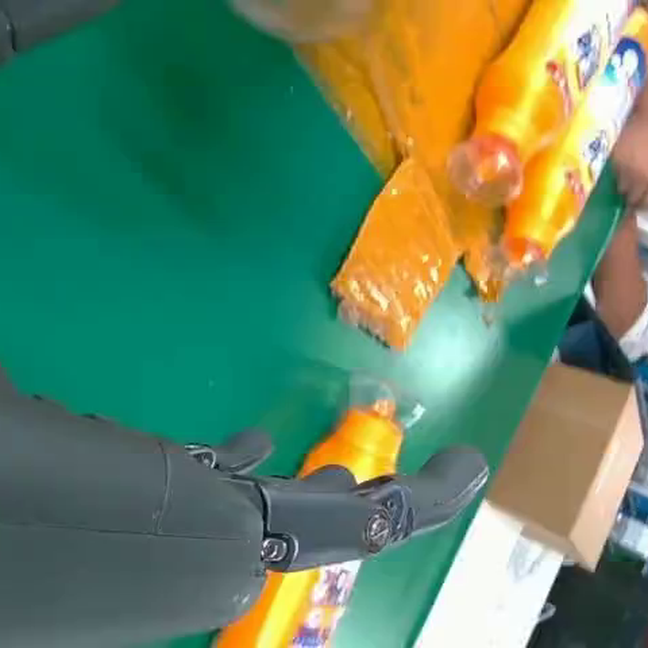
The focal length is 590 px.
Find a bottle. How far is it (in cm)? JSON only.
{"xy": [535, 80], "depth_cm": 43.9}
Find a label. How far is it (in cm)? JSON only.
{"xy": [328, 600], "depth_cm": 40.7}
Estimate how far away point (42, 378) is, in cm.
28.0
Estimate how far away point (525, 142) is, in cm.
44.7
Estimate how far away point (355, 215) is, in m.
0.429
